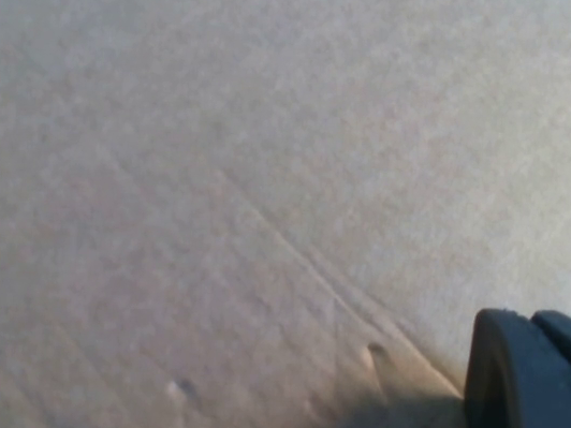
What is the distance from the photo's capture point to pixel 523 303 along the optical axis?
0.388 ft

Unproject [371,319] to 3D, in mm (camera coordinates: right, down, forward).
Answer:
(15, 18, 110)

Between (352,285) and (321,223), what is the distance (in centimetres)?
1.3

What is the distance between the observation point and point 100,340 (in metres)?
0.097

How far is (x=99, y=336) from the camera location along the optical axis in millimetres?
97

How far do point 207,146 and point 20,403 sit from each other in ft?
0.180

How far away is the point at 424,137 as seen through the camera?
0.444ft

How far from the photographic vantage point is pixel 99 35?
13.1 centimetres

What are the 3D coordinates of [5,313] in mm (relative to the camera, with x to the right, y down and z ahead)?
(-41, 15, 96)

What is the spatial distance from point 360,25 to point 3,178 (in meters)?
0.085

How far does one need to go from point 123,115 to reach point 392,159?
0.172 feet

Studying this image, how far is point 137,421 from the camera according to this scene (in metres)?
0.092

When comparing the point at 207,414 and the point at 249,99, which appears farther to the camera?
the point at 249,99

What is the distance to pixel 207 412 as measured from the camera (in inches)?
3.74

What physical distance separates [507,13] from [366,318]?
3.82 inches

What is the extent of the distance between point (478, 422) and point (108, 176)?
73mm

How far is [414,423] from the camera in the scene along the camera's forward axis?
0.102 m

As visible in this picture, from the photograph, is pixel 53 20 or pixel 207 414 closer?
pixel 207 414

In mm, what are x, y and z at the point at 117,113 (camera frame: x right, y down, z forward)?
(-31, -19, 121)

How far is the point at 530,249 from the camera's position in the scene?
12.5 cm
